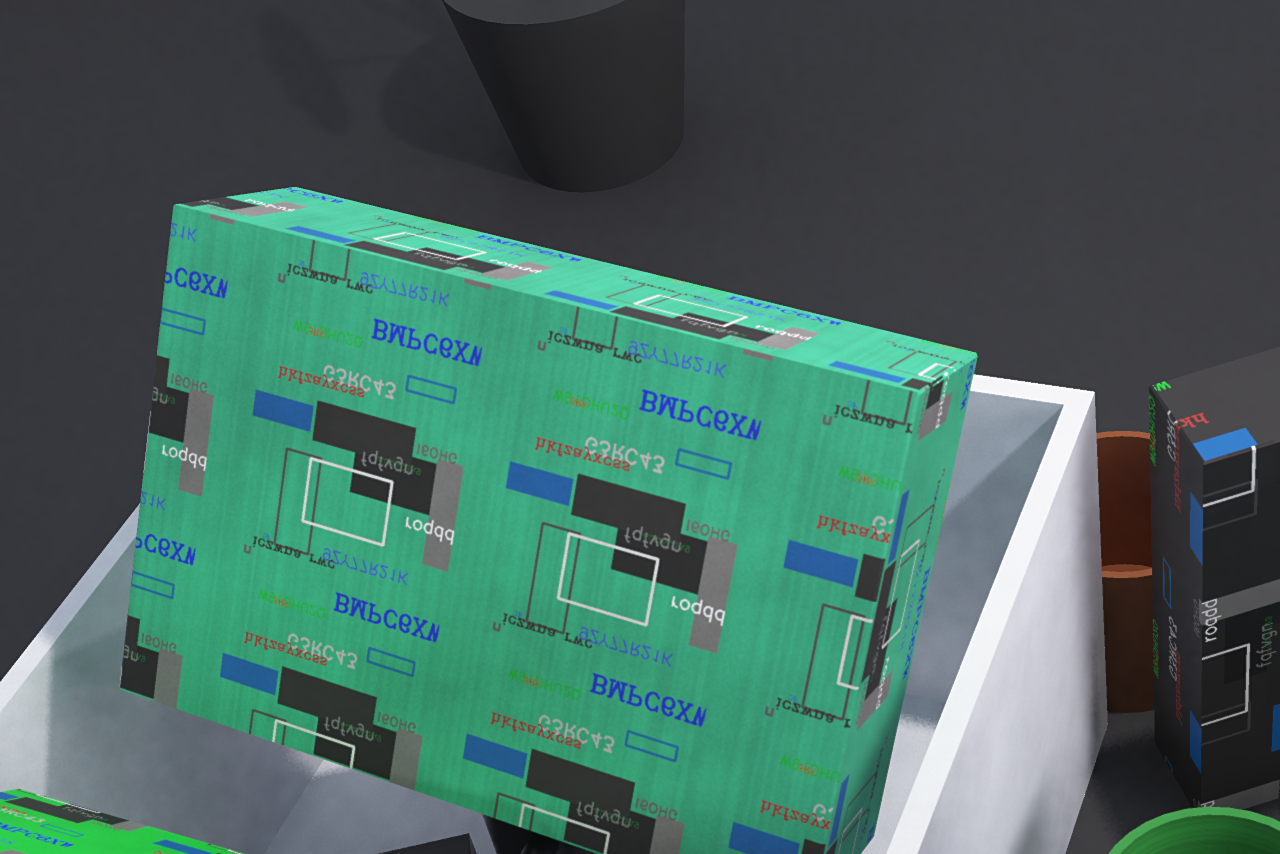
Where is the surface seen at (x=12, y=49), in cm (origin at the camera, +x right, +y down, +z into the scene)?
(-39.6, -23.8, 132.9)

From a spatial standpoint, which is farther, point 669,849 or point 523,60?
point 523,60

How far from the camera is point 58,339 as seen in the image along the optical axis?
1093 mm

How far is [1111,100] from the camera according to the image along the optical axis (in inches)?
42.77

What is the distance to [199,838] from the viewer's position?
2.539ft

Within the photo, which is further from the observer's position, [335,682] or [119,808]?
[119,808]

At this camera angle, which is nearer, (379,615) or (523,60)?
(379,615)

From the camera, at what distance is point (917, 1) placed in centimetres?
118.8

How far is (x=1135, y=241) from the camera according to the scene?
1000mm

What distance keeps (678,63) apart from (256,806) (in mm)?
465

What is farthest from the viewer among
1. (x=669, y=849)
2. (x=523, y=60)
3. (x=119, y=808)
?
(x=523, y=60)

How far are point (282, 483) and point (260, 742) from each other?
220 mm

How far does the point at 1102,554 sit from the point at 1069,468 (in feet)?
0.621

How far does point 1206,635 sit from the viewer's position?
2.258ft

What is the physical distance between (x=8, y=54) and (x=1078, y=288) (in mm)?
714

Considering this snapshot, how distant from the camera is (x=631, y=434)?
1.862ft

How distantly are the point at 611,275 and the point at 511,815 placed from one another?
0.159 meters

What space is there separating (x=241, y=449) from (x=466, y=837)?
218 millimetres

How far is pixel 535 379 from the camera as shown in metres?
0.575

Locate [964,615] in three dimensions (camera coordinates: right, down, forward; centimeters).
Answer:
(11.9, 6.9, 77.2)

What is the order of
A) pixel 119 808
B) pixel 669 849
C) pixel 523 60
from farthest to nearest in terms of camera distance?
pixel 523 60
pixel 119 808
pixel 669 849

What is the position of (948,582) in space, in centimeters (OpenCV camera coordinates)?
(11.2, 5.6, 76.3)

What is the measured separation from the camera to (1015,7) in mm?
1166
